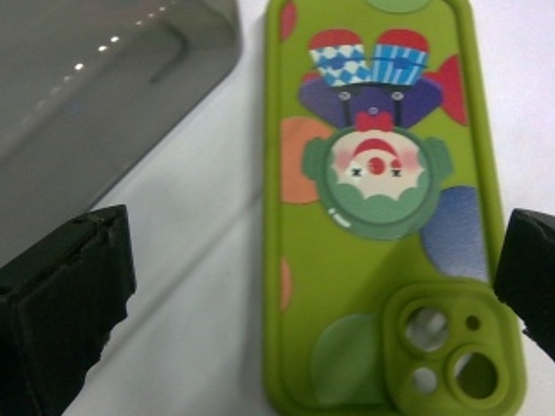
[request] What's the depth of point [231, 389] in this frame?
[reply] 11.8 cm
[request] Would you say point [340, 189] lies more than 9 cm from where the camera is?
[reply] yep
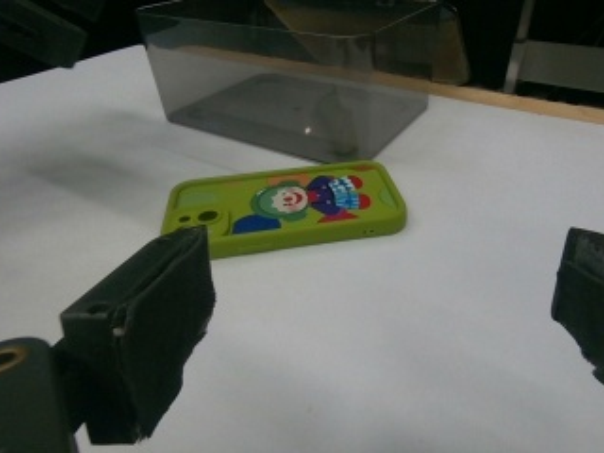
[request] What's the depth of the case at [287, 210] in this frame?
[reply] 26.1 cm
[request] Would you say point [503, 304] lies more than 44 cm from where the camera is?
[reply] nope
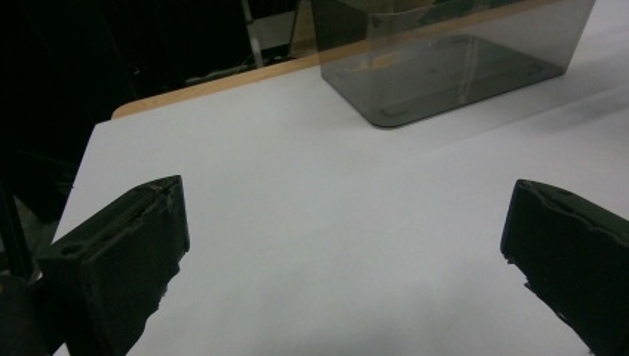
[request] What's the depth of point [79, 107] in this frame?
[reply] 125.6 cm
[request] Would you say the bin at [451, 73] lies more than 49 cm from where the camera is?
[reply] nope
